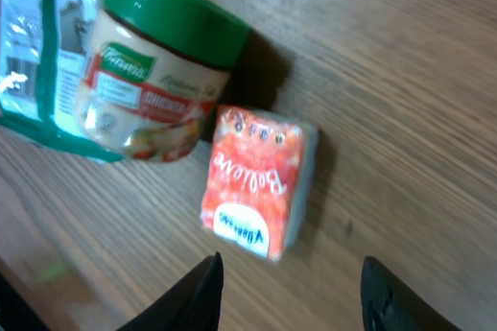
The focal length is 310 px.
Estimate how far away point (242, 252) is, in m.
0.206
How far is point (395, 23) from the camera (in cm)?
15.3
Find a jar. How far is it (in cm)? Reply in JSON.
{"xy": [167, 41], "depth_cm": 13.3}
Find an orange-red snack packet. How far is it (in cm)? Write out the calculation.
Pixel: (261, 163)
Edges: (246, 248), (270, 113)
Size in the image = √((270 - 246)² + (248 - 113)²) = 137 px
Actual size ≈ 7.4 cm
Depth = focal length × actual size / size in the image = 310 × 7.4 / 137 = 16.7 cm
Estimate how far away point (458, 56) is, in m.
0.145
